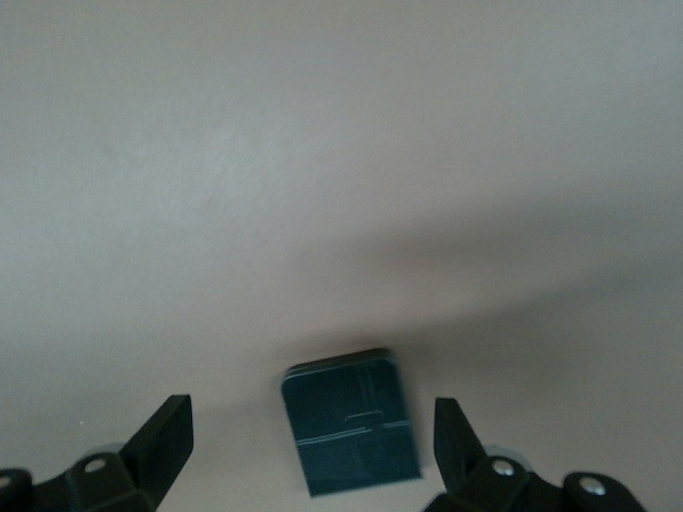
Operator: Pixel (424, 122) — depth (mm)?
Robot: 238 millimetres.
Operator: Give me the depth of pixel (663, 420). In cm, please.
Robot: 25.5 centimetres.
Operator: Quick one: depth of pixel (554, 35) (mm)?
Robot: 228 millimetres.
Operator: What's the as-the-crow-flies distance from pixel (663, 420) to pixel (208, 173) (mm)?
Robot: 318 millimetres.
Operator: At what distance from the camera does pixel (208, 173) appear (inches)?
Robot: 9.7 inches.
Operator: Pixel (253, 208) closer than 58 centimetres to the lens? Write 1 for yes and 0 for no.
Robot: 1
